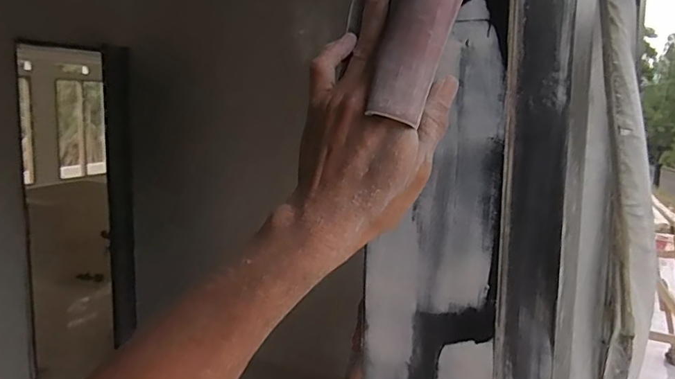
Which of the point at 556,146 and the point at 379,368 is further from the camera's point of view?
the point at 379,368

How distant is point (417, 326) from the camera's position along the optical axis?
341mm

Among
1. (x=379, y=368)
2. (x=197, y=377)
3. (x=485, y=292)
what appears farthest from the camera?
(x=379, y=368)

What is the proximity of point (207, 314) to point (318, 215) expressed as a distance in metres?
0.081

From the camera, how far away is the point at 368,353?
14.15 inches

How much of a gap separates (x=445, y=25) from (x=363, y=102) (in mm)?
66

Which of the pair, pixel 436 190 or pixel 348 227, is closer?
pixel 348 227

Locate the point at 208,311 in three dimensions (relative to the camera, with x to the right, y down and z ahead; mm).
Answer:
(-71, 67, 277)

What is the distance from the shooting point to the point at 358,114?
0.917 ft

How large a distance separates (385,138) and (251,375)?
8.984ft

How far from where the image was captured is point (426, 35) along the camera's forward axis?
0.267m

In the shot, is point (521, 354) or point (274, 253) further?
point (521, 354)

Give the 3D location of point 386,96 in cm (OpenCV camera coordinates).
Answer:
(2.8, -5.2, 26.5)

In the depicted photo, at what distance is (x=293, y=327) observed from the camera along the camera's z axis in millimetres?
2758

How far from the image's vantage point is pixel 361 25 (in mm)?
312

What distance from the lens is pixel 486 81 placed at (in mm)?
292

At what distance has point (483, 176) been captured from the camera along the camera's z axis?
30.2 centimetres

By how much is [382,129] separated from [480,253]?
10.8 cm

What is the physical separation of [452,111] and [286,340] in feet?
8.650

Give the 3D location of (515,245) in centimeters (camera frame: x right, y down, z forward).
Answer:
(11.7, 3.7, 30.9)

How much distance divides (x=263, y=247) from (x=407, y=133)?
0.352ft

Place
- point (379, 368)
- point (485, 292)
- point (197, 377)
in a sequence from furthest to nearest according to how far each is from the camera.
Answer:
point (379, 368) → point (485, 292) → point (197, 377)

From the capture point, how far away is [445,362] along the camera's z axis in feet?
1.099
